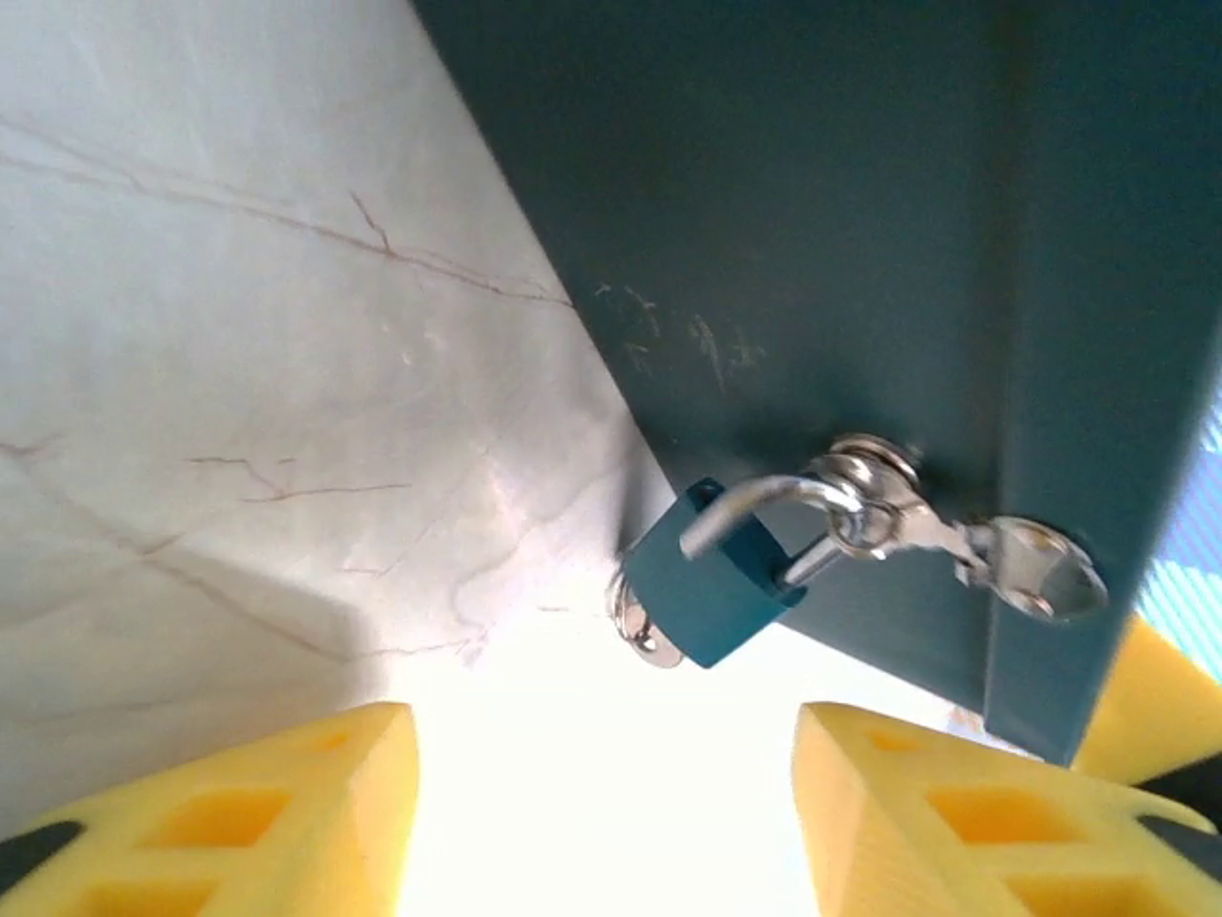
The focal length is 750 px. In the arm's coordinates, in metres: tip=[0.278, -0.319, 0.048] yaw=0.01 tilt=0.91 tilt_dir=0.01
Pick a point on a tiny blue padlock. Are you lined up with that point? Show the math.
Tiny blue padlock: at (715, 600)
Spot straight below the gripper: (446, 650)
Offset right in the picture: about 0.032 m
Offset up in the picture: about 0.002 m
Picture right, in the arm's axes = (cos(yaw), sin(yaw)) = (cos(0.01), sin(0.01)) = (1.000, 0.010)
Picture up, in the arm's axes = (-sin(yaw), cos(yaw)) = (-0.010, 1.000)
Move = offset right * picture right + offset up * picture up = 0.032 * (1.000, 0.010) + 0.002 * (-0.010, 1.000) = (0.032, 0.002) m
Goal = tip + move = (0.278, -0.319) + (0.032, 0.002) = (0.310, -0.317) m
Distance to move = sqrt(0.032^2 + 0.002^2) = 0.032 m
Lined up (within 0.02 m)? 0.032 >= 0.02, so no
